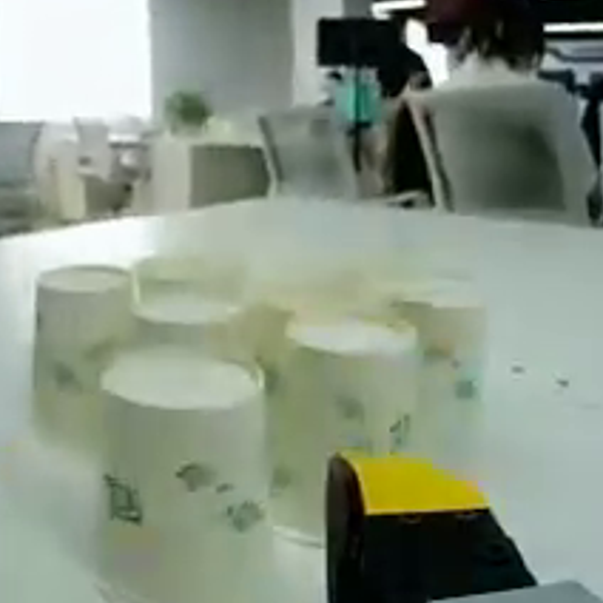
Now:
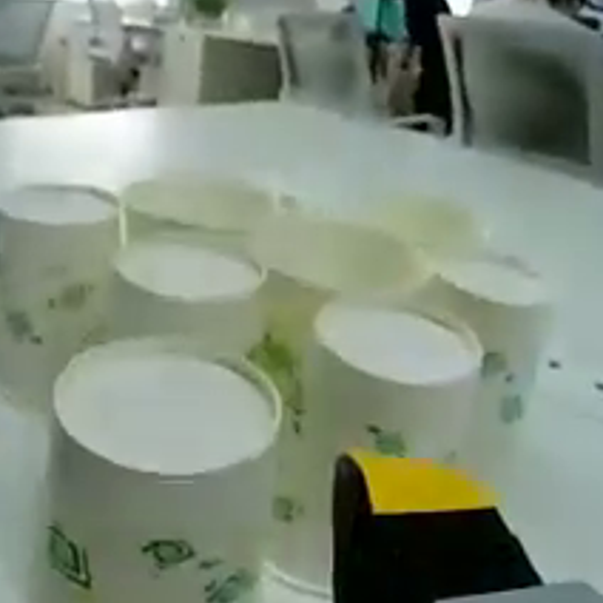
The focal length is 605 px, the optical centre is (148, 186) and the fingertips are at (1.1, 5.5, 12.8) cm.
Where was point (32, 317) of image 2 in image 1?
[73, 365]
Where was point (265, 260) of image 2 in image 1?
[261, 306]
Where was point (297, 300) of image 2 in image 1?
[291, 339]
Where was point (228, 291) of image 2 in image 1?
[231, 328]
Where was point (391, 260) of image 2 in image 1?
[375, 306]
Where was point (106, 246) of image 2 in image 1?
[125, 303]
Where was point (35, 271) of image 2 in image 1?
[72, 329]
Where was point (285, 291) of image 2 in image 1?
[280, 332]
